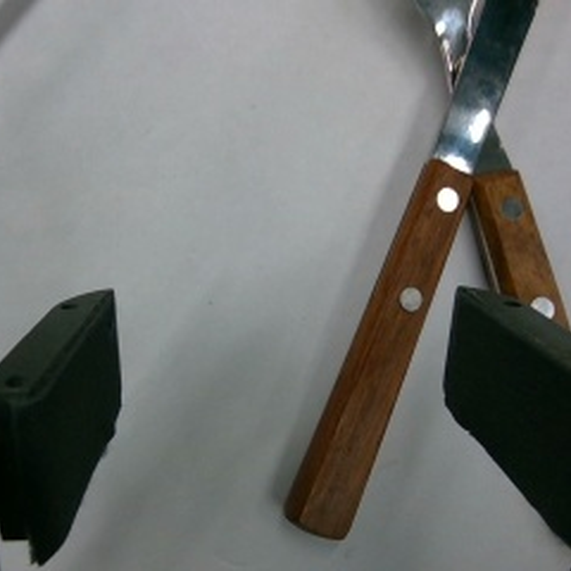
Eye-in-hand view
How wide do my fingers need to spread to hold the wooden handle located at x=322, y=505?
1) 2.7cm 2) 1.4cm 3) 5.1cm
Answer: 2
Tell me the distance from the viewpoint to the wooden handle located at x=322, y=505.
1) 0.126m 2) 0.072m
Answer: 1
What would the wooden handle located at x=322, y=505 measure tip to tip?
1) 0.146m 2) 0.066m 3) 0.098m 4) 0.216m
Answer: 3
